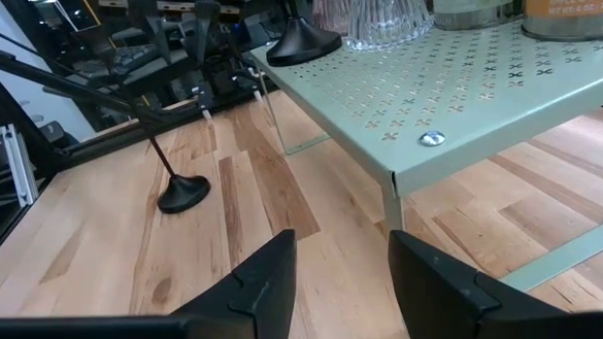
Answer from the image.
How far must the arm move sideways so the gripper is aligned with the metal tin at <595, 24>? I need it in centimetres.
The left-right offset of the metal tin at <595, 24> with respect to the end effector is 12.3 centimetres to the right.
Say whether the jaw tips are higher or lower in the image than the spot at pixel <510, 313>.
In the image, the jaw tips appear higher than the spot at pixel <510, 313>.
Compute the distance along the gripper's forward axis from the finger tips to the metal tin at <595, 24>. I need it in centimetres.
Only counting the approach direction, the metal tin at <595, 24> is forward of the fingertip plane by 8.1 centimetres.
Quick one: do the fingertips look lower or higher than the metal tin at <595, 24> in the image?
The fingertips are lower in the image.
